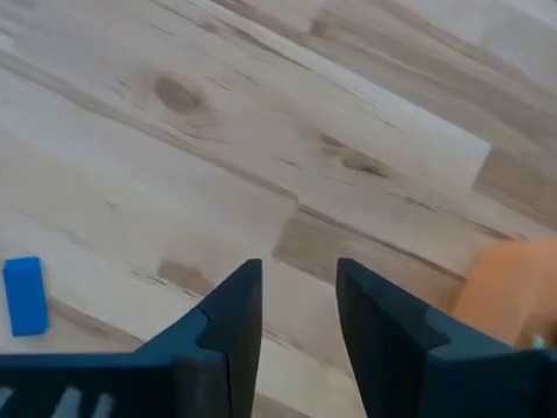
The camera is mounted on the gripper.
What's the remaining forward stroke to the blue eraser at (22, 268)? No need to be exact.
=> Close to 12cm.
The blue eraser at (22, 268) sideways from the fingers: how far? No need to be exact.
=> Just about 17cm to the left.
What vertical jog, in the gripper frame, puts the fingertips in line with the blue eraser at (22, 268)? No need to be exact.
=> It's 6cm down in the gripper's frame.
